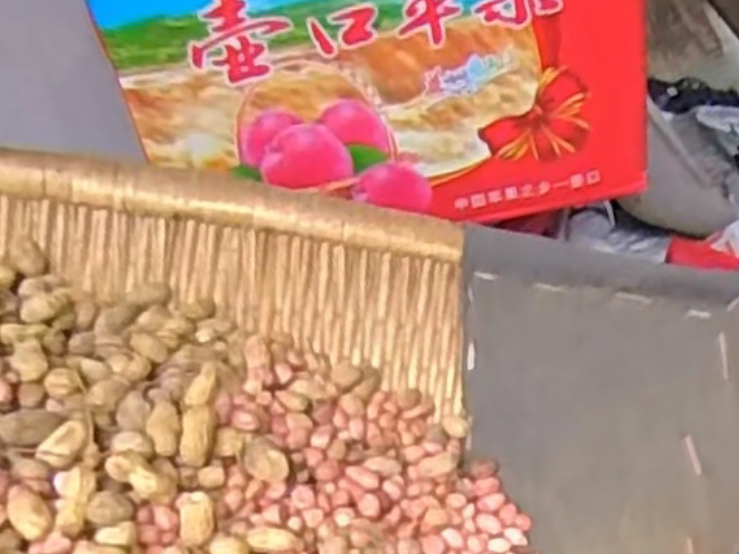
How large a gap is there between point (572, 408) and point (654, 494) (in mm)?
70

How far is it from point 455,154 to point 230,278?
19.5cm

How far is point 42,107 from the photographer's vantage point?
954 millimetres

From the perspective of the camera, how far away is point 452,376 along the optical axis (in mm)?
584

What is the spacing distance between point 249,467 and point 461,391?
0.135 m

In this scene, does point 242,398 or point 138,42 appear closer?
point 242,398

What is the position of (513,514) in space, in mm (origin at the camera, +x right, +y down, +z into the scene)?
(78, 129, 526)

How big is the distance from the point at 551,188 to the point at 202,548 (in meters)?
0.392

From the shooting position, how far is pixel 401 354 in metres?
0.595

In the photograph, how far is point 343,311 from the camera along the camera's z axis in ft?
1.993

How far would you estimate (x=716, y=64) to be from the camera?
5.580 feet

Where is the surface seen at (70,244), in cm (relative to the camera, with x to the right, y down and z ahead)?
(-18.1, -2.0, 64.3)

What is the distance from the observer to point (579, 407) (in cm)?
55.8

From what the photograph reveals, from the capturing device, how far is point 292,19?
2.146 ft

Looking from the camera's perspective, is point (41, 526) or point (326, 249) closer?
point (41, 526)

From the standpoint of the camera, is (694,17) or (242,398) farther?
(694,17)

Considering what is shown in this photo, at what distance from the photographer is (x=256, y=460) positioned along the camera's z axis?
20.11 inches

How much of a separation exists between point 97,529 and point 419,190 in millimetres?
360

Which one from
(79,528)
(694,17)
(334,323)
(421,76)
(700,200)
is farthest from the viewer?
(694,17)

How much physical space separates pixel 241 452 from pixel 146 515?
59 mm

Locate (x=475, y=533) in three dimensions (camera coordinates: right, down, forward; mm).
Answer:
(57, 137, 523)

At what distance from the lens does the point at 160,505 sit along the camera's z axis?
48.4 centimetres

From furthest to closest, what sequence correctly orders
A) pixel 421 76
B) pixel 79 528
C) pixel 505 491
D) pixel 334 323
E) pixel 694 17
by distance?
pixel 694 17, pixel 421 76, pixel 334 323, pixel 505 491, pixel 79 528
